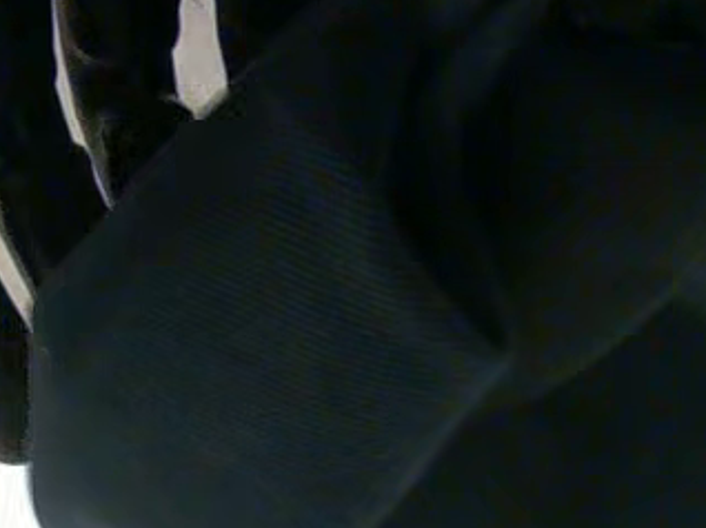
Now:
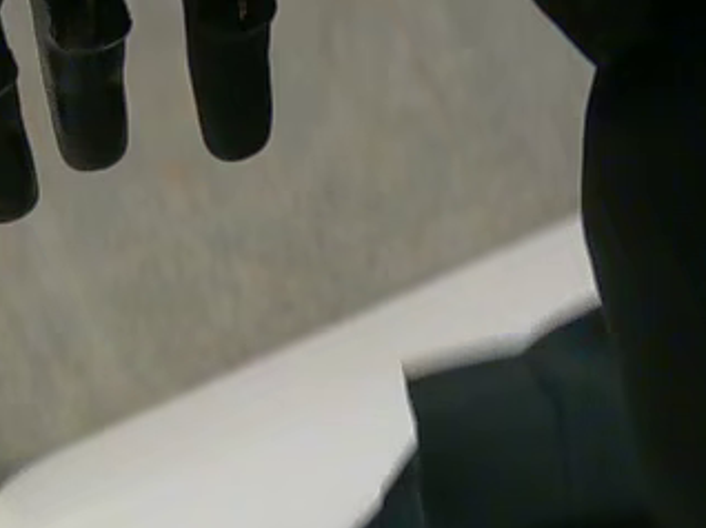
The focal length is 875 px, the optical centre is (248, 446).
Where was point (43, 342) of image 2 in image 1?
out of view
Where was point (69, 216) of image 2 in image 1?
out of view
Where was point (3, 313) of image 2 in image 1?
out of view
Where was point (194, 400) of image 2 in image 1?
out of view
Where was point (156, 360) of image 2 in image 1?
out of view
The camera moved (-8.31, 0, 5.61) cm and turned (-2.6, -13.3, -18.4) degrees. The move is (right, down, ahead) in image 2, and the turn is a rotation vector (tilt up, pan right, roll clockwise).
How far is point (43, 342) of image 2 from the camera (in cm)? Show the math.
In image 1: out of view, so can't triangulate
Estimated depth ≈ 70.3 cm
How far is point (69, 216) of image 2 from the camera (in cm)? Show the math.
In image 1: out of view, so can't triangulate
Estimated depth ≈ 66.3 cm
